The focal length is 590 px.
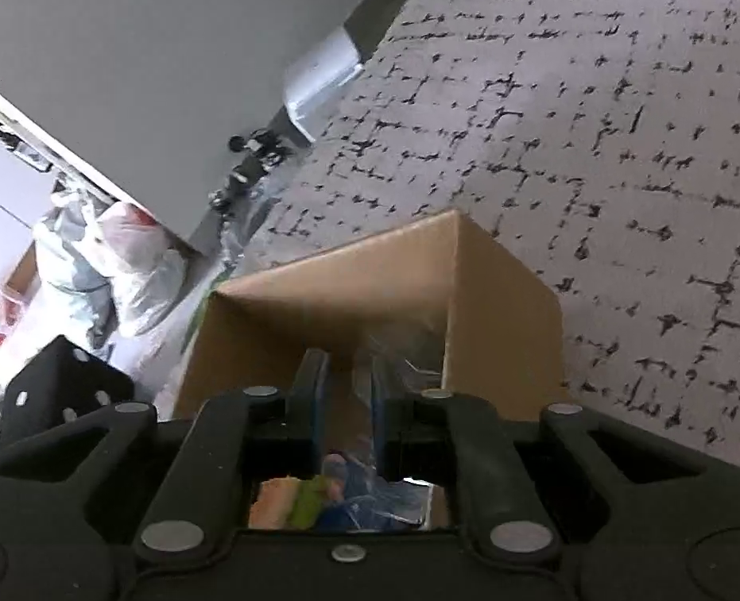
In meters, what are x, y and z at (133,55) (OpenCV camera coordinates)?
(-0.530, -0.536, 1.170)

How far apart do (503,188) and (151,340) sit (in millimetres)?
1240

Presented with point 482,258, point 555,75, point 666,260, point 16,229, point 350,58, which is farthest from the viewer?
point 16,229

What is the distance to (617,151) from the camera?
0.297 meters

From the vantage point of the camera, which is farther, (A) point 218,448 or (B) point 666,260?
(B) point 666,260

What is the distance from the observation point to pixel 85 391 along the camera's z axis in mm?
1178

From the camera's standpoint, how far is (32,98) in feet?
3.478

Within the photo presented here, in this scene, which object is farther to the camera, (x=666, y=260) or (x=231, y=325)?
(x=231, y=325)

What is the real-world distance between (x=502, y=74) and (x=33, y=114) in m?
1.095

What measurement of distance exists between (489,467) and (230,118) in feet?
4.656

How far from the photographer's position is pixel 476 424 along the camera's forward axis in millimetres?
90

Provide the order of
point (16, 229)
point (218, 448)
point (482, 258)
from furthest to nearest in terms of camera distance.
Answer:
1. point (16, 229)
2. point (482, 258)
3. point (218, 448)

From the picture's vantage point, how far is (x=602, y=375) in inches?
9.80

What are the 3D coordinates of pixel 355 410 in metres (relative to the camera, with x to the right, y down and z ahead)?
(-0.008, 0.060, 0.323)

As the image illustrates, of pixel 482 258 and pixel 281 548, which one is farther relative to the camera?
pixel 482 258

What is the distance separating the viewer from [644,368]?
23.7 centimetres

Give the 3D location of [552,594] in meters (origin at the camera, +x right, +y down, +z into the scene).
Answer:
(0.018, 0.029, 0.051)

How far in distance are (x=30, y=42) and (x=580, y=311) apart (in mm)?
1223

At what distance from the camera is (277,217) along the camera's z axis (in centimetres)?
45.5

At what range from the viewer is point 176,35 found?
3.983 feet

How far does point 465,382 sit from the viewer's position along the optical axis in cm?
18.5

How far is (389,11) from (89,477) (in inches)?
65.14

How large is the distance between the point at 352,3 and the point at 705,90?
1.401m
